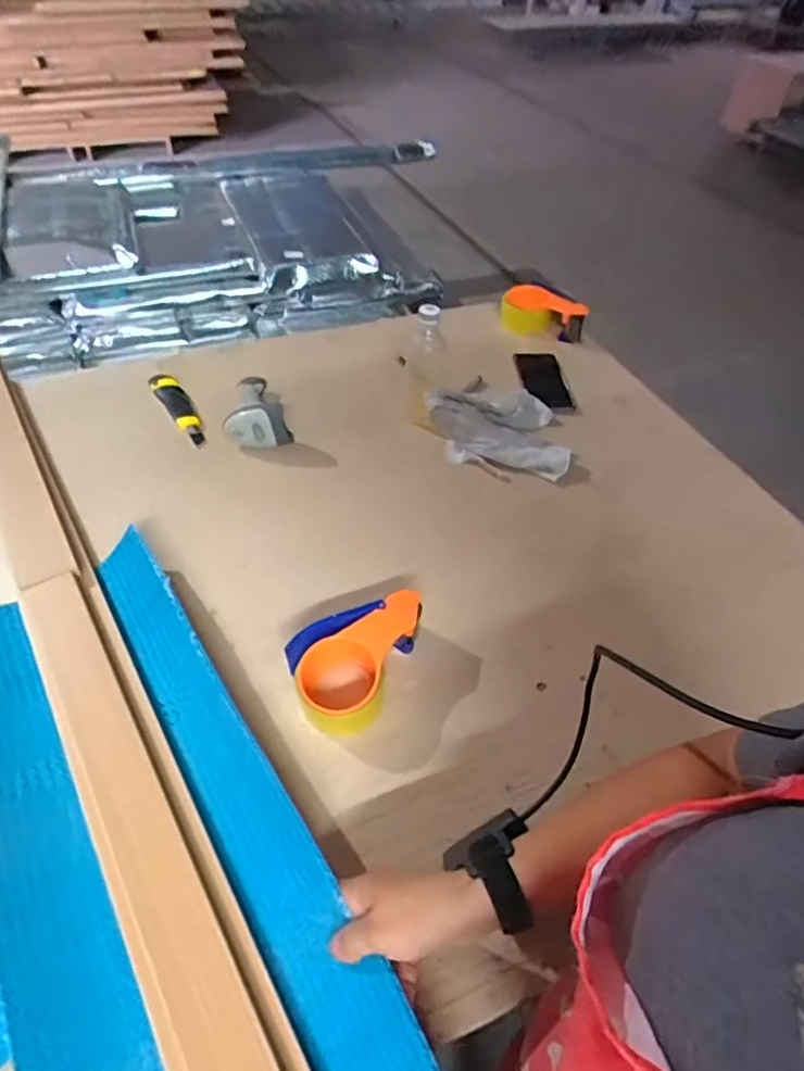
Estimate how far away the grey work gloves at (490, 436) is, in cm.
90.6
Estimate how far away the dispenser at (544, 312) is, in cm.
114.3
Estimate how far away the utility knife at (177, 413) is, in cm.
93.7
